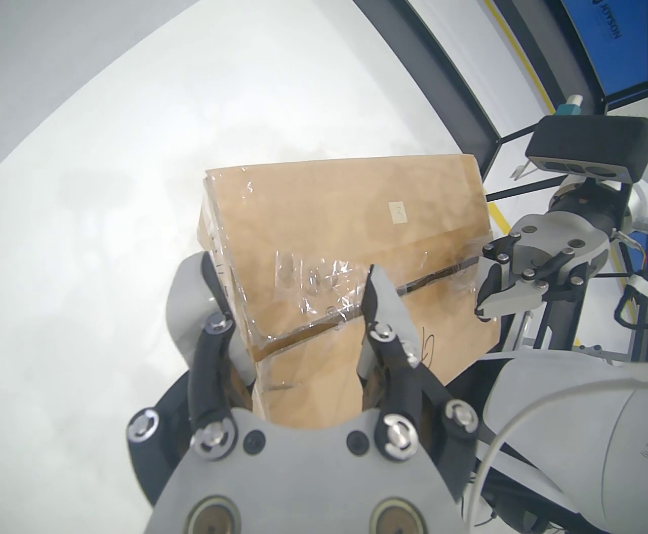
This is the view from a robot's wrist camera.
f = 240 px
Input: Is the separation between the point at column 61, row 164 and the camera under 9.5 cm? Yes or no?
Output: no
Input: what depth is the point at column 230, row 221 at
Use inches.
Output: 6.0 in
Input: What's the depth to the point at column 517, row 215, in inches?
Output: 66.8 in
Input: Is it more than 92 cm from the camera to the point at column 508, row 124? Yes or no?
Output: yes
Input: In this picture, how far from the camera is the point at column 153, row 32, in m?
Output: 0.274 m
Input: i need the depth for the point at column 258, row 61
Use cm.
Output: 33.4 cm
